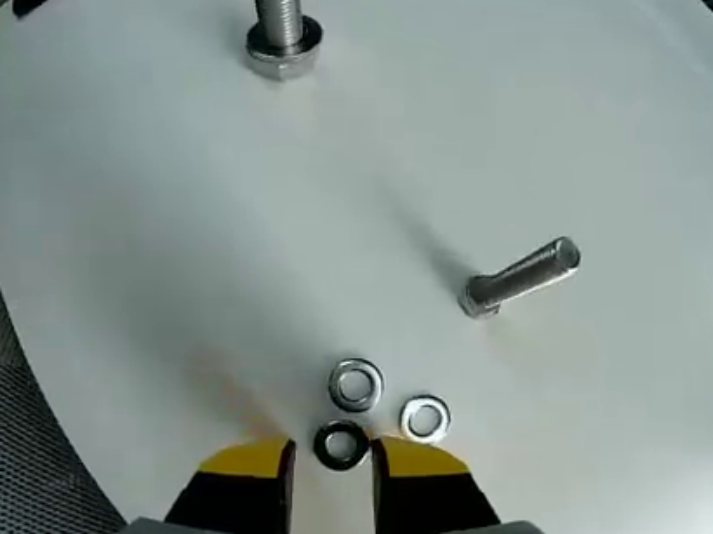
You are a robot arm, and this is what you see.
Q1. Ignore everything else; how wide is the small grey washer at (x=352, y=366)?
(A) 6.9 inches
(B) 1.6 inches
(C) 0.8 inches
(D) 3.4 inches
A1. (C)

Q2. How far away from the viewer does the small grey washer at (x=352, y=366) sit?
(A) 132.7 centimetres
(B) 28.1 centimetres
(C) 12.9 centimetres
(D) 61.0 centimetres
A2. (C)

